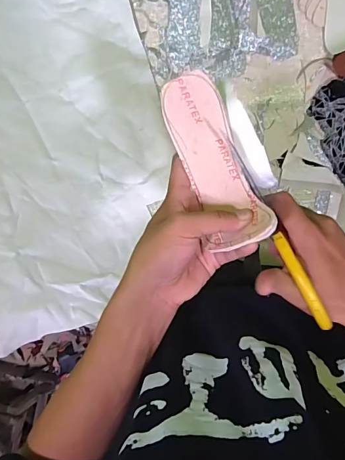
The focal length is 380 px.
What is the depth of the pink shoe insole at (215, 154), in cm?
31.5
